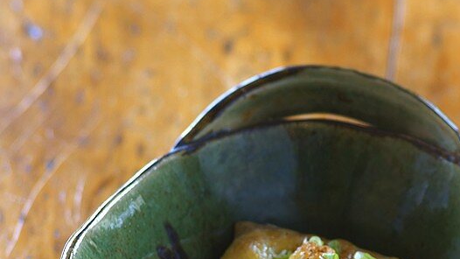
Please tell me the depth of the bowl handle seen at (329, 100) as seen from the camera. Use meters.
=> About 0.724 m.
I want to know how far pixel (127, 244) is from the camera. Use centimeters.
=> About 68.2 cm.
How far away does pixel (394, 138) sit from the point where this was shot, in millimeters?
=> About 723 mm.
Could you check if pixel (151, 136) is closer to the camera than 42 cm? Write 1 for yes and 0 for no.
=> 0
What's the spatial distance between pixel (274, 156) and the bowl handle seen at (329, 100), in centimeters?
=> About 3.5 cm.
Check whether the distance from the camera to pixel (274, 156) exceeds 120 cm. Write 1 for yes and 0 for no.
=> 0
